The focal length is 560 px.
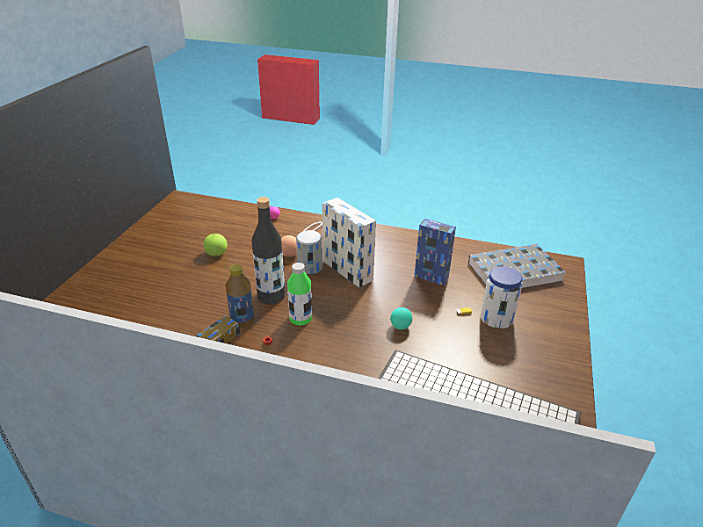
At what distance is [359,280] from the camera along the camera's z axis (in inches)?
61.80

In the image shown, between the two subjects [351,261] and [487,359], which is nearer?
[487,359]

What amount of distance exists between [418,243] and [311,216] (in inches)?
18.89

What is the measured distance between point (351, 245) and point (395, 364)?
1.227ft

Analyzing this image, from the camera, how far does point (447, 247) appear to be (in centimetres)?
152.3

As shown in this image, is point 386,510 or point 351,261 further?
point 351,261

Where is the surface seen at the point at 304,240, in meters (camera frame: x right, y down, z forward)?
(-0.132, -0.066, 1.579)

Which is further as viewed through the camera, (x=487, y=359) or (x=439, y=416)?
(x=487, y=359)

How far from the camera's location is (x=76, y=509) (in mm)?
1613

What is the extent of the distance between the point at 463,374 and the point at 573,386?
0.26m

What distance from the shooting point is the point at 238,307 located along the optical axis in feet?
4.61

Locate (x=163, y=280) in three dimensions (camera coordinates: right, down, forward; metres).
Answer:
(-0.535, 0.049, 1.598)

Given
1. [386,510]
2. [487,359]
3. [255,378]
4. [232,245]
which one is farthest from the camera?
[232,245]

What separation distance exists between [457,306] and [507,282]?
0.19 metres

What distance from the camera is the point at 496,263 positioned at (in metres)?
1.64

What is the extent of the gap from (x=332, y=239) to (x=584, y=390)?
0.76 meters

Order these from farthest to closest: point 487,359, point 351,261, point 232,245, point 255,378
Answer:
point 232,245
point 351,261
point 487,359
point 255,378

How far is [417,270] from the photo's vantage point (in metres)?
1.61

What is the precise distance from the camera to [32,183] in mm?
1415

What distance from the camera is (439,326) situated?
145.6 cm

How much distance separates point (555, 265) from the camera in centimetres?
163.4

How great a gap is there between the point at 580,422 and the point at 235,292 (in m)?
0.84

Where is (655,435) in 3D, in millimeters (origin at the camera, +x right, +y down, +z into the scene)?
(1047, 593, 1933)
